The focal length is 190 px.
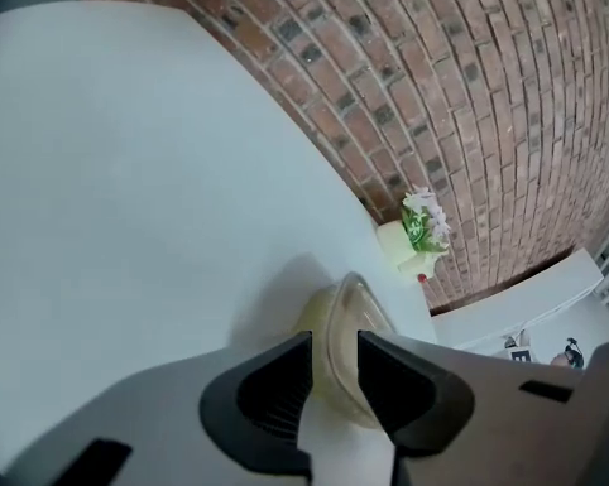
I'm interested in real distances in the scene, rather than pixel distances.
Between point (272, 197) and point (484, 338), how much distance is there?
52.54 inches

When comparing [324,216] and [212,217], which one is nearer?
[212,217]

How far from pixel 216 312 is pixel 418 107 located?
1.564 ft

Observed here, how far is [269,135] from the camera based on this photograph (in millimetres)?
262

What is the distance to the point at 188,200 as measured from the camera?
0.456 ft

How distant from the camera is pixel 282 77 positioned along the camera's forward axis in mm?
302

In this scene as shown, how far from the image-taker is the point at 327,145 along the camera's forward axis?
39.9 cm

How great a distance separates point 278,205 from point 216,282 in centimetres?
11.7

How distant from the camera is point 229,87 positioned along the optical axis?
8.93 inches

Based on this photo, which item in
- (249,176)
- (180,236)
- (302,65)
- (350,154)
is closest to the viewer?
(180,236)

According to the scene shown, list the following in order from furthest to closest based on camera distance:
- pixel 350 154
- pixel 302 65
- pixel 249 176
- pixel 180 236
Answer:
1. pixel 350 154
2. pixel 302 65
3. pixel 249 176
4. pixel 180 236

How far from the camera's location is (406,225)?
40.3cm

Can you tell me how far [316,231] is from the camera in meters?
0.259

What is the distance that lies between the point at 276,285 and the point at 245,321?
44mm

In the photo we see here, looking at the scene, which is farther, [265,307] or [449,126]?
[449,126]

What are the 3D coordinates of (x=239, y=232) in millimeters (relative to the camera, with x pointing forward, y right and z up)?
(166, -57, 9)

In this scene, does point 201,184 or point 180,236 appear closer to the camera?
point 180,236

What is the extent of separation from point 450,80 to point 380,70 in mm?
151

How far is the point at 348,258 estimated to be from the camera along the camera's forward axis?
0.297m

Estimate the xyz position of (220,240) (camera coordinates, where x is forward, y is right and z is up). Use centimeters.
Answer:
(14.9, -6.7, 0.2)

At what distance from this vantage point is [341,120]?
0.353 metres

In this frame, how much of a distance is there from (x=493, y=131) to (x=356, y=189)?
39.4 cm

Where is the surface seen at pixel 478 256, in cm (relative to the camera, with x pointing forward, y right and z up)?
(63.6, 77.1, -6.9)
